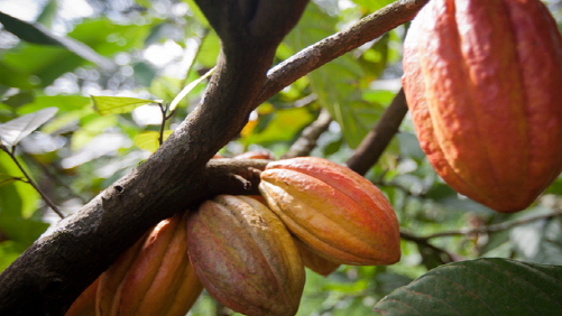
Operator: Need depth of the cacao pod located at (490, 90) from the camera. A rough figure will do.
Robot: The cacao pod located at (490, 90) lies at roughly 27 centimeters from the camera.
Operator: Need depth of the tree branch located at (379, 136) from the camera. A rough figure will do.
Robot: The tree branch located at (379, 136) lies at roughly 55 centimeters from the camera.
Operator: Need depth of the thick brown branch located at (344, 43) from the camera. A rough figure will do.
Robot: The thick brown branch located at (344, 43) lies at roughly 34 centimeters from the camera.
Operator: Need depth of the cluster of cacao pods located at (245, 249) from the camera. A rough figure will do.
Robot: The cluster of cacao pods located at (245, 249) lies at roughly 36 centimeters from the camera.
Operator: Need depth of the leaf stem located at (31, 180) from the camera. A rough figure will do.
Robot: The leaf stem located at (31, 180) lies at roughly 42 centimeters from the camera.
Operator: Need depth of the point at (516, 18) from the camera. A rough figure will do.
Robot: The point at (516, 18) lies at roughly 28 centimeters from the camera.
